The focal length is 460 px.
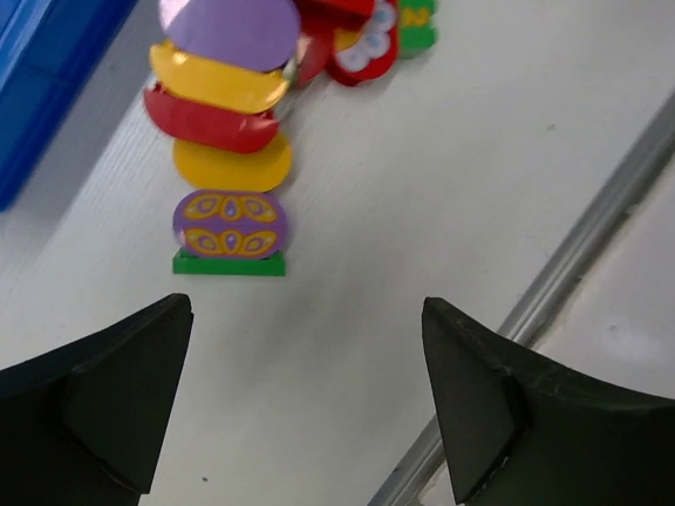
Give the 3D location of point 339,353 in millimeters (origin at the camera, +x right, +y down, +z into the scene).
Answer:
(1, 70, 321)

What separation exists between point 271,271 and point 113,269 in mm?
100

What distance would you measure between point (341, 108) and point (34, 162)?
0.183 m

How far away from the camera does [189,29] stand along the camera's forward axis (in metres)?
0.204

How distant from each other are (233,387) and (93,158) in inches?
6.71

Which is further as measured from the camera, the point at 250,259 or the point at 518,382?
the point at 250,259

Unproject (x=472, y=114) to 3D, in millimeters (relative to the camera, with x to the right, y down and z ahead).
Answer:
(89, -91, 304)

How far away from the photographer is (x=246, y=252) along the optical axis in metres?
0.261

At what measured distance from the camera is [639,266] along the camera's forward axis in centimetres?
35.0

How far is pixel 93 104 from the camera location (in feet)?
0.846

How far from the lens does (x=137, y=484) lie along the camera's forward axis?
4.24 inches

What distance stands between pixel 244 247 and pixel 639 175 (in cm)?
28.9

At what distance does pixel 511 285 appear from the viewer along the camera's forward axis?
0.337 meters

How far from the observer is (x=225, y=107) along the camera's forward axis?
8.41 inches

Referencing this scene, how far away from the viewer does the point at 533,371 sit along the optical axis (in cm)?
8.6

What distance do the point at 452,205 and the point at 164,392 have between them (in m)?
0.238

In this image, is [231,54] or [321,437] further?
[321,437]

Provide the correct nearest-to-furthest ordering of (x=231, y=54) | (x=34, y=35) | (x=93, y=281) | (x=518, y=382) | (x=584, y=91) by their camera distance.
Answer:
(x=518, y=382) < (x=34, y=35) < (x=231, y=54) < (x=93, y=281) < (x=584, y=91)

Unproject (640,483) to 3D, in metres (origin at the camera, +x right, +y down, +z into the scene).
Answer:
(0.035, 0.026, 0.053)

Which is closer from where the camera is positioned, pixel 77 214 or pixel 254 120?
pixel 254 120

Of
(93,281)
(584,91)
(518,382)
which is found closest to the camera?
(518,382)

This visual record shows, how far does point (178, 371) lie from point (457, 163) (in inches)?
9.19

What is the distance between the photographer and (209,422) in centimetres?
31.2
